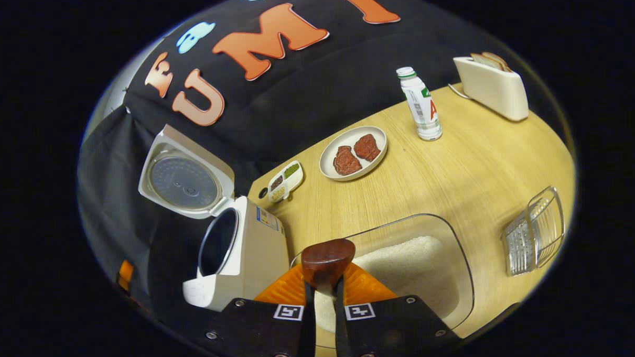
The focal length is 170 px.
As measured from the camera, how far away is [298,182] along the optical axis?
0.534 m

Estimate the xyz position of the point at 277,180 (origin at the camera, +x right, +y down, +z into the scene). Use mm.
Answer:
(-154, 6, 640)

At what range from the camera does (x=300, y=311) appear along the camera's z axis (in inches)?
2.28

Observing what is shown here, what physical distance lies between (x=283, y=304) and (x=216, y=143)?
933 millimetres

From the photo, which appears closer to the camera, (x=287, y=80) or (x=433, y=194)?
(x=433, y=194)

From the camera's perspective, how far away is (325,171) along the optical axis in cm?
46.3

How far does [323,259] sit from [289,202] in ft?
1.439

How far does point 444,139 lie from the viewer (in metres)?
0.291

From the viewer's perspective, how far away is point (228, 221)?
329mm

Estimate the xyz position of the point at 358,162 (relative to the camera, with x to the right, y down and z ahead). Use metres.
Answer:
(0.101, -0.045, 0.406)

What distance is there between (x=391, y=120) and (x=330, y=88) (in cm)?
26.5

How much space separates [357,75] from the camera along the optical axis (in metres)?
0.488

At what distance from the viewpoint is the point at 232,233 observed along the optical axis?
0.279 m

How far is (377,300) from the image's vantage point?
6.9 cm

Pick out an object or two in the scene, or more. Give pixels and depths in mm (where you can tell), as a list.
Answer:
- white rice cooker (248, 256): 232 mm
- dark brown wooden spoon (327, 261): 85 mm
- green cap (405, 73): 218 mm
- wire chopstick holder (534, 232)
- pale wooden table (457, 167): 235 mm

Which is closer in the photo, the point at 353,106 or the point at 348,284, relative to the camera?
the point at 348,284

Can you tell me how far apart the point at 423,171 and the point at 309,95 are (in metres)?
0.506

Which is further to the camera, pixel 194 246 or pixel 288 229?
pixel 194 246
